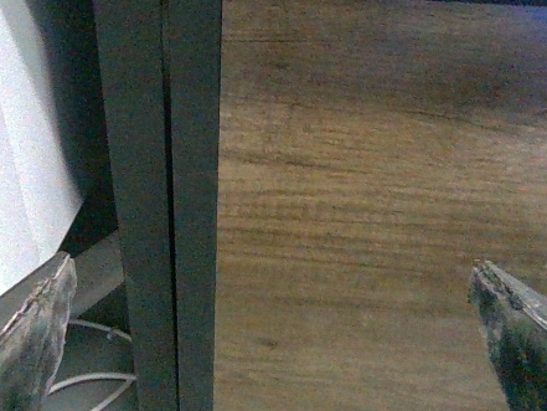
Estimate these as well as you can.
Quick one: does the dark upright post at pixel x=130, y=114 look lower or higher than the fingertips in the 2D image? The dark upright post at pixel x=130, y=114 is higher in the 2D image.
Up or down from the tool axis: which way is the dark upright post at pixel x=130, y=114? In the gripper frame, pointing straight at the dark upright post at pixel x=130, y=114 requires the gripper to move down.
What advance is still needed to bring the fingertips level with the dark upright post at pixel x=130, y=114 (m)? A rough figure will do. The dark upright post at pixel x=130, y=114 is 0.18 m ahead.
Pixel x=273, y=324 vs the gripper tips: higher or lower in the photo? Pixel x=273, y=324 is lower in the photo.
